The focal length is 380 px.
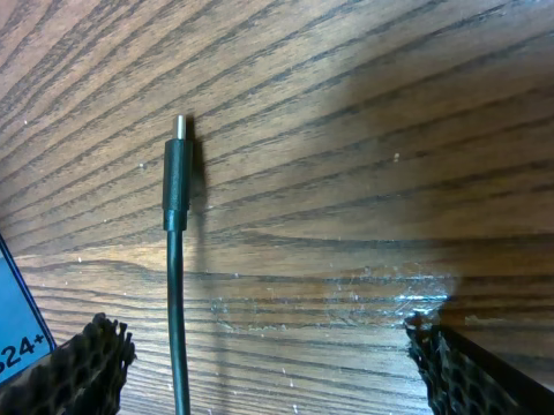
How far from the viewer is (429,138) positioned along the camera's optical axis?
0.272 feet

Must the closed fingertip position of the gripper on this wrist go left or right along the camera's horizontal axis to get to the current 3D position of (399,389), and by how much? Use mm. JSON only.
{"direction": "right", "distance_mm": 34}

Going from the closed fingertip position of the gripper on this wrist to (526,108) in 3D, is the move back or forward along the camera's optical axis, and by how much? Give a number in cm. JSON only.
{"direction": "back", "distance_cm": 2.2}

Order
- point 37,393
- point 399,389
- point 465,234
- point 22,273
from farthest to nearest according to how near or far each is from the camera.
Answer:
point 22,273 > point 399,389 > point 465,234 > point 37,393

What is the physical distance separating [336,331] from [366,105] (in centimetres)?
6.5

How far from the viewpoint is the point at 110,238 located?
14.5 centimetres

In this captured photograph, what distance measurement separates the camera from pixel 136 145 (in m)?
0.12

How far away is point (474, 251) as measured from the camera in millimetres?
86

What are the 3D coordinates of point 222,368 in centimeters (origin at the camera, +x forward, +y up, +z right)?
(13.8, -5.9, -2.0)

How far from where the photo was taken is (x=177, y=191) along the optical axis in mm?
107

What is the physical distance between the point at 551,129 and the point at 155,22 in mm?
102

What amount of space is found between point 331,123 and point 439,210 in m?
0.03

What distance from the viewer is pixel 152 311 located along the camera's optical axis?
147mm

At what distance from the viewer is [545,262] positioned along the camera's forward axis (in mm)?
80

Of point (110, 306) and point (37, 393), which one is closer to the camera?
point (37, 393)

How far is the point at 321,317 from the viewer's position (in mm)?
111

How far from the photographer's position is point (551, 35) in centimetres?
6.8

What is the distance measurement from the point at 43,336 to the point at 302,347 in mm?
148

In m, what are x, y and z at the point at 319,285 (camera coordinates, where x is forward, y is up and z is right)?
(0.108, -0.022, 0.012)

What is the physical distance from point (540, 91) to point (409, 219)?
0.04 metres

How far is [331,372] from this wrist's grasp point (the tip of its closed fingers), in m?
0.03

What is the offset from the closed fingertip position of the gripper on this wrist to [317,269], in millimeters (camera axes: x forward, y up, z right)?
(12, 17, 11)

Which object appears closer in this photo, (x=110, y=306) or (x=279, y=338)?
(x=279, y=338)

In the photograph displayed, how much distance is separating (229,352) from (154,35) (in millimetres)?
106

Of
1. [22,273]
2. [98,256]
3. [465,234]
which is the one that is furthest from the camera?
[22,273]

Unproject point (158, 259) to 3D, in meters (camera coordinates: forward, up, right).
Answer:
(0.136, -0.019, -0.043)

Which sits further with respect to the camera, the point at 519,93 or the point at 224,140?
the point at 224,140
